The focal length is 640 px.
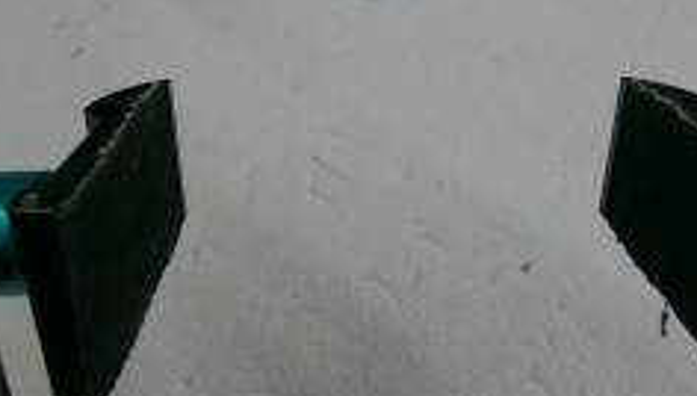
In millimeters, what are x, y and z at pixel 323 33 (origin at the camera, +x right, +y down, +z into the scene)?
(-8, -54, 210)

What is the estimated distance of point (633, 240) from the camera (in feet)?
0.345

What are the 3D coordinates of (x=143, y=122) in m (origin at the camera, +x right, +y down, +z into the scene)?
(-0.031, -0.011, 0.096)

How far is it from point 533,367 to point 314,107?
0.094m

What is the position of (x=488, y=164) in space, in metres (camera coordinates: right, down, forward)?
(0.041, -0.010, 0.188)

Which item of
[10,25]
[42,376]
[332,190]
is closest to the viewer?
[42,376]

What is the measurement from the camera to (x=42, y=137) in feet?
0.591

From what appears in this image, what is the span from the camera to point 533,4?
8.88 inches

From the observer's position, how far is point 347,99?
0.196m

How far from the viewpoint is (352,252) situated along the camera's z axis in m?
0.169

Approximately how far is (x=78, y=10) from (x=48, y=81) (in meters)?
0.031

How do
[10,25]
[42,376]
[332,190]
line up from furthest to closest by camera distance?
[10,25] → [332,190] → [42,376]

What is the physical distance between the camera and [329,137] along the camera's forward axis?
18.8 cm

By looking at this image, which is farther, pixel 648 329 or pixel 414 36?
pixel 414 36

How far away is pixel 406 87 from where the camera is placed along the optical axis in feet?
0.658

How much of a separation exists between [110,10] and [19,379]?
4.72 inches

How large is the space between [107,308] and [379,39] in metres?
0.149

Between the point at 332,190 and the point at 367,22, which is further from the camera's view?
the point at 367,22

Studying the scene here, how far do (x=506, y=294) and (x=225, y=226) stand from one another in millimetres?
75

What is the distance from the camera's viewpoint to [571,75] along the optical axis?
0.209m

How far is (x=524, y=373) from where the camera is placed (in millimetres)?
157
